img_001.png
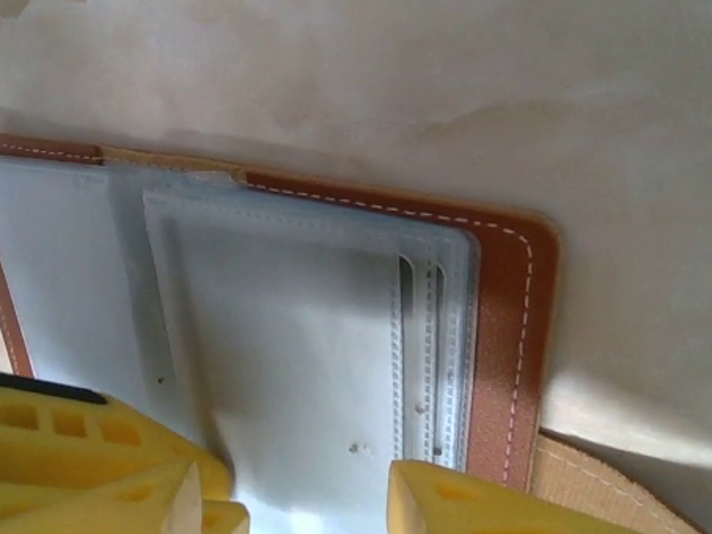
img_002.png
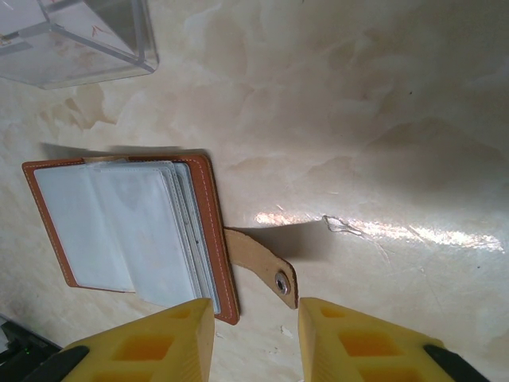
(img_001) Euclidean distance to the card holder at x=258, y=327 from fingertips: 4.1 cm
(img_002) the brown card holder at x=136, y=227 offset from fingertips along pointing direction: 9.0 cm
